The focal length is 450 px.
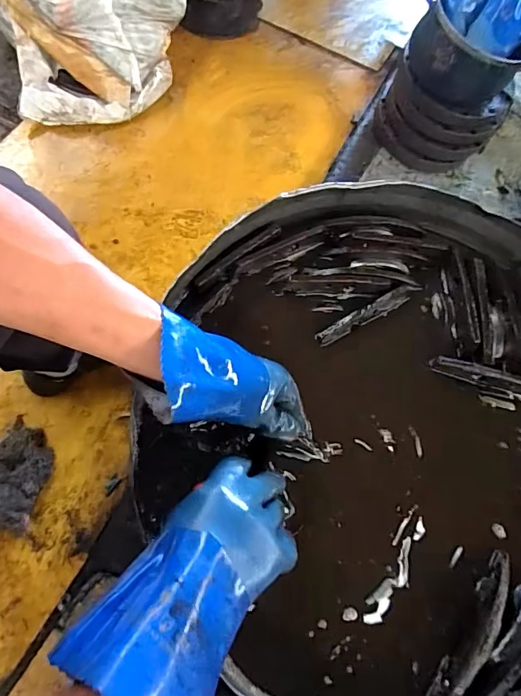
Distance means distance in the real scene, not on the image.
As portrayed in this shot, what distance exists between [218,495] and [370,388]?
0.252 metres

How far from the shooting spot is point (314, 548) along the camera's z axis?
18.76 inches

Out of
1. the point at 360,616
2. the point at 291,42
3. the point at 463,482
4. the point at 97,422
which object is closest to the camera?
the point at 360,616

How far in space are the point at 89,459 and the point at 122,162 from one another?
2.218 feet

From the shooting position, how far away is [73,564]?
72.3 cm

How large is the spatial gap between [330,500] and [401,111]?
90.8 centimetres

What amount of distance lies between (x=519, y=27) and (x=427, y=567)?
1008 millimetres

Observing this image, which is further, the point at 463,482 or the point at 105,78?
the point at 105,78

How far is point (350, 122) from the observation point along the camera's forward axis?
1153 millimetres

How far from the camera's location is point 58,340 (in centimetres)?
35.6

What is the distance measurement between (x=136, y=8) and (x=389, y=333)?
38.40 inches

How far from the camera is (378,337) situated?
0.566 m

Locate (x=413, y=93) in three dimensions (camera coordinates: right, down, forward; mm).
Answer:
(320, -548, 992)

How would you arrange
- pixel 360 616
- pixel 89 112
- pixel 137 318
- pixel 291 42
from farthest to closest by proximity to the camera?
pixel 291 42 → pixel 89 112 → pixel 360 616 → pixel 137 318

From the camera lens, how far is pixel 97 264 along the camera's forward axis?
34.9 cm

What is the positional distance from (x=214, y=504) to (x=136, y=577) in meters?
0.075

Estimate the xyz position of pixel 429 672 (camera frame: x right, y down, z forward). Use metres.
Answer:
(0.155, 0.304, 0.461)

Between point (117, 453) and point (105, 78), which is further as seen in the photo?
point (105, 78)

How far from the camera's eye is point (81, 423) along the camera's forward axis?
2.668ft

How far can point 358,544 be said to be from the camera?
48.3cm

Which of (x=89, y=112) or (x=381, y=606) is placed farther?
(x=89, y=112)

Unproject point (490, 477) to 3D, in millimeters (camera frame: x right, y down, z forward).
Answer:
(247, 140, 535)

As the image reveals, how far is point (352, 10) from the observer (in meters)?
1.271
